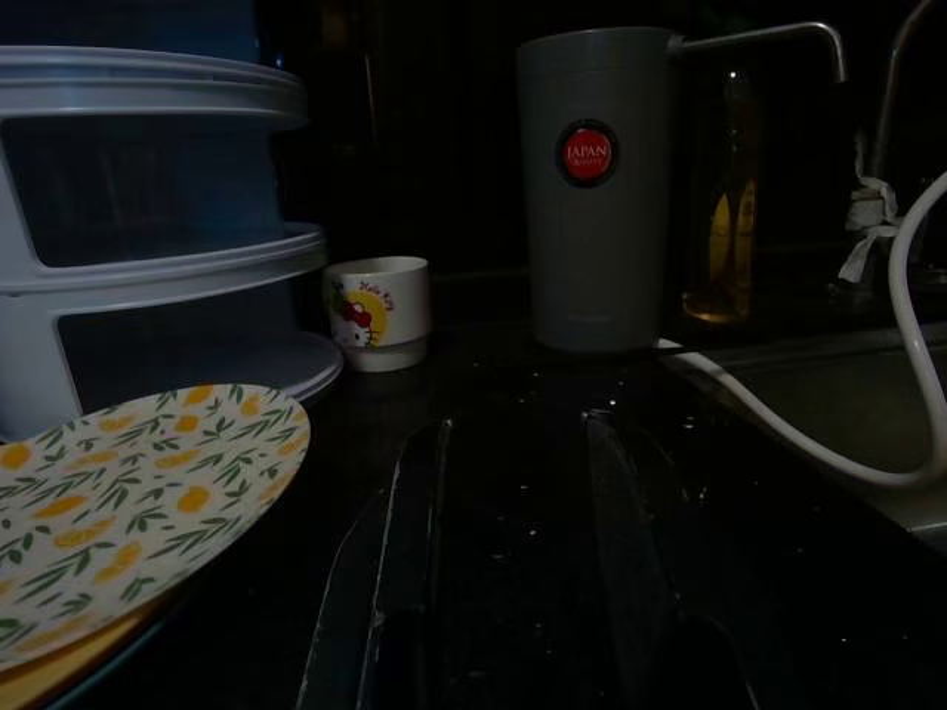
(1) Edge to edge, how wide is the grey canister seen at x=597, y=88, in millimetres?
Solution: 107
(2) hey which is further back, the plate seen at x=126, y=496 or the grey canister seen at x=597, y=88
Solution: grey canister
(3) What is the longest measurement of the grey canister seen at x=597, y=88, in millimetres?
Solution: 235
